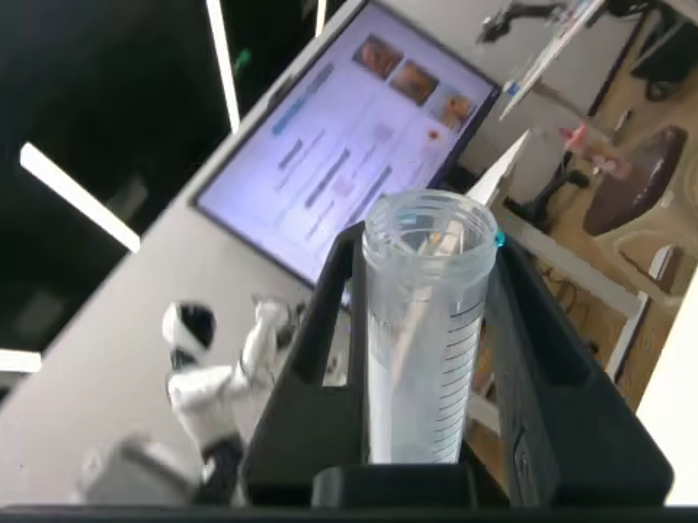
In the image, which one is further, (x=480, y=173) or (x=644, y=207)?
(x=480, y=173)

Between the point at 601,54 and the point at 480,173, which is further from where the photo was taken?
the point at 601,54

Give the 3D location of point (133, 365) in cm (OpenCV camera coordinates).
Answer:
(-128.1, 62.1, 290.0)

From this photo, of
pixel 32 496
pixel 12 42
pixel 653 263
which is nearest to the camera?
pixel 653 263

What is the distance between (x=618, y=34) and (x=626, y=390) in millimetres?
3785

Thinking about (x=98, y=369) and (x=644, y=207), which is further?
(x=98, y=369)

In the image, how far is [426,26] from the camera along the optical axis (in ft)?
11.38

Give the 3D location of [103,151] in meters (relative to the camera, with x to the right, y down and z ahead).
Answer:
(-2.279, -1.028, 4.552)

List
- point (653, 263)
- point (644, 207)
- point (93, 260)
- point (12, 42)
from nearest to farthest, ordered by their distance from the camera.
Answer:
1. point (644, 207)
2. point (653, 263)
3. point (12, 42)
4. point (93, 260)

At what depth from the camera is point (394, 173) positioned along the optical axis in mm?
3040

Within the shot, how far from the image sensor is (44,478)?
8.989 feet

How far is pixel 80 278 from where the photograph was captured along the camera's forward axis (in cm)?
442.0

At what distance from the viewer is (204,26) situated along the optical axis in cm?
454.4

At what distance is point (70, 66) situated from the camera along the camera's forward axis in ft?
12.66

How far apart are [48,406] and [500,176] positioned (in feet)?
9.26

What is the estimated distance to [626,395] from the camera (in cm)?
142.6

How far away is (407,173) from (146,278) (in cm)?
177.6

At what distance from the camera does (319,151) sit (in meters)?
2.98

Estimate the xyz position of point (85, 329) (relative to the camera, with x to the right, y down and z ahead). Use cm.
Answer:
(-157.9, 40.7, 293.9)

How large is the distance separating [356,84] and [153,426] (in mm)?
2451

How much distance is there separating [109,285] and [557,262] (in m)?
2.61

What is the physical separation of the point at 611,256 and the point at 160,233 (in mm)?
2649

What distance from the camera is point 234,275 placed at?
9.916 feet
